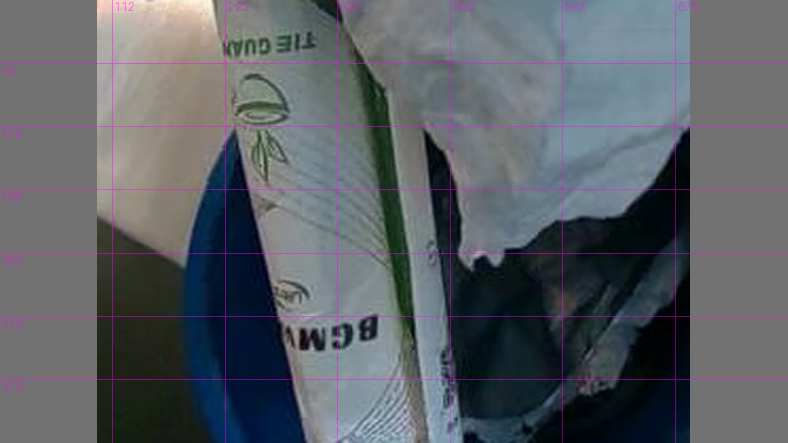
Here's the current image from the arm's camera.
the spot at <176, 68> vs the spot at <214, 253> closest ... The spot at <214, 253>.
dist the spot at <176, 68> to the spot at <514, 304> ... 0.411 m.
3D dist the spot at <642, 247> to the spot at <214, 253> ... 0.246 m.
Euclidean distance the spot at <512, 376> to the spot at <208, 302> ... 0.176 m.
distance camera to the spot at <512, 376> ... 0.505 m.
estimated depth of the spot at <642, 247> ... 0.505 m.
